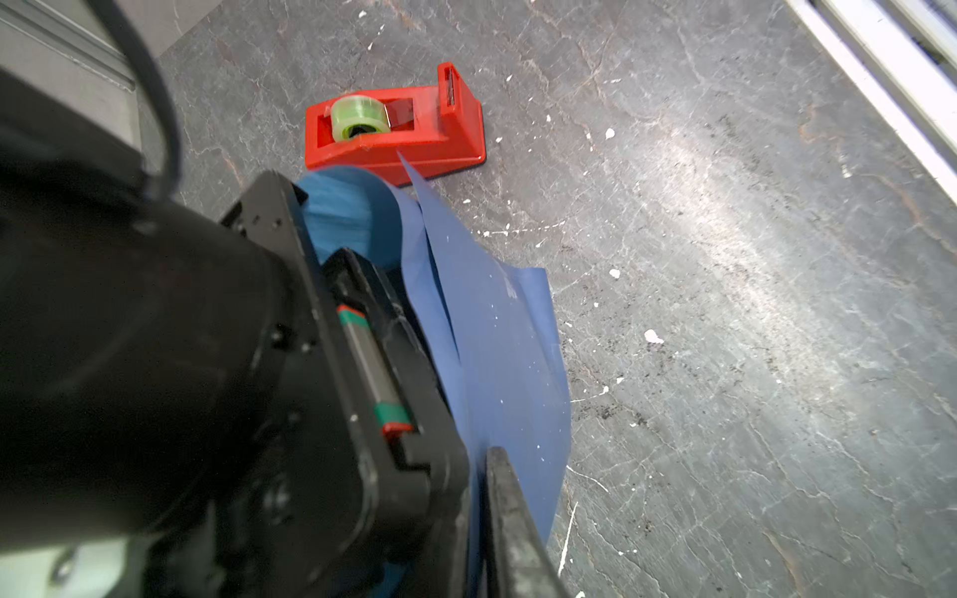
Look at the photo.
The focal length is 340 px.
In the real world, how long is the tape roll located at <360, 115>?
1.8 inches.

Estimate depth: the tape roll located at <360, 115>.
10.7 inches.

